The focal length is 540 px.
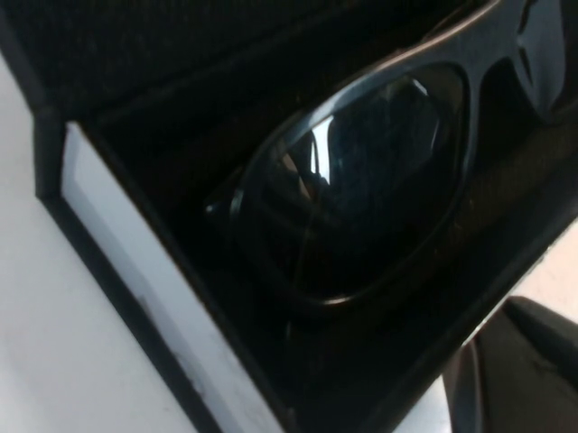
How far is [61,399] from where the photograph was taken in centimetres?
10.1

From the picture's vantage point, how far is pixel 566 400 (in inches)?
2.55

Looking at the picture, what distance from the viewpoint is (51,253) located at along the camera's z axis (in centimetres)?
10.6

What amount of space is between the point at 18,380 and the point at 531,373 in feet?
0.280

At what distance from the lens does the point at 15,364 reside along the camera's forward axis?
10.0 cm

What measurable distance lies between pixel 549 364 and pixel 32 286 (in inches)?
3.55

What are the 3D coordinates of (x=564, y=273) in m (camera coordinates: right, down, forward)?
(0.075, 0.014, 0.148)

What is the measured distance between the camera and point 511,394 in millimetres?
68

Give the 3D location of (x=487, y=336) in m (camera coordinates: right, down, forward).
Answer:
(0.032, 0.018, 0.088)

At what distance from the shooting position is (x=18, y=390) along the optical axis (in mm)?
99

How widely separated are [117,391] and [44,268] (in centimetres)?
2.7

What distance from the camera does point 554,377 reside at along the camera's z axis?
75 mm

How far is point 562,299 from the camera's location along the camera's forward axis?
5.74 inches

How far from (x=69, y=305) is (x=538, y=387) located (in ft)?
0.267

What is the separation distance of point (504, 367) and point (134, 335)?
6.7cm

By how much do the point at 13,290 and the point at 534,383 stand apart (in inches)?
3.50

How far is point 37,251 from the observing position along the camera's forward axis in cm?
10.5

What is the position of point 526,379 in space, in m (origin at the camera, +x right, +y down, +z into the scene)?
(0.032, 0.020, 0.072)
